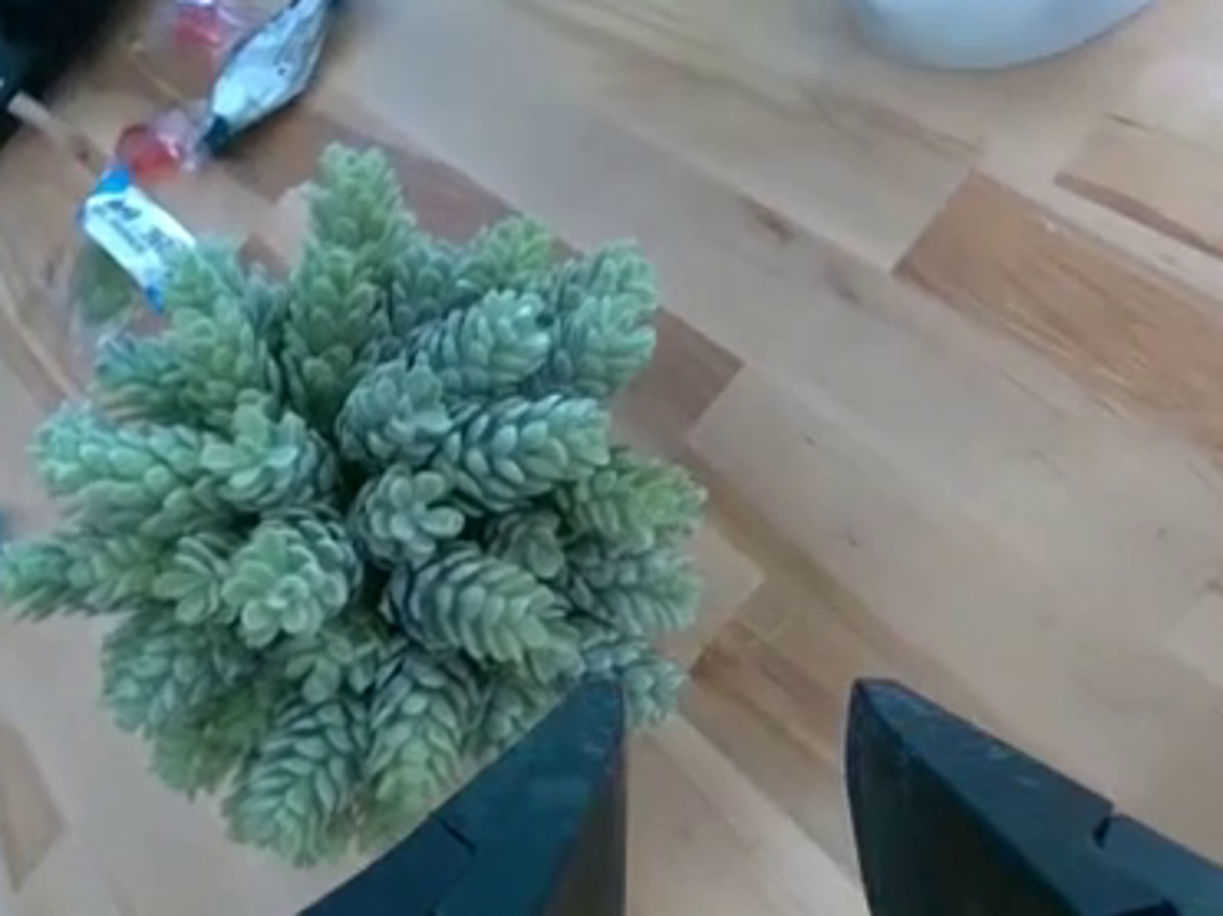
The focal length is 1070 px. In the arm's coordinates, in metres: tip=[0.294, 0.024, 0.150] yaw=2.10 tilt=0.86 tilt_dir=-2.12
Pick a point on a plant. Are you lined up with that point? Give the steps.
Plant: at (370, 535)
Going straight down, the gripper lands at: (1033, 851)
Gap right in the image ≈ -0.090 m
Gap up in the image ≈ 0.050 m
Image right, in the arm's axes = (cos(yaw), sin(yaw)) = (cos(2.10), sin(2.10)) = (-0.505, 0.863)
Image up, in the arm's axes = (-sin(yaw), cos(yaw)) = (-0.863, -0.505)
Move = gap right × image right + gap up × image up = -0.090 × (-0.505, 0.863) + 0.050 × (-0.863, -0.505) = (0.002, -0.103) m
New position = tip + move = (0.294, 0.024) + (0.002, -0.103) = (0.296, -0.079) m
Distance to move = √(0.002² + (-0.103)²) = 0.103 m
Lined up (within 0.02 m)? 0.103 ≥ 0.02, so no
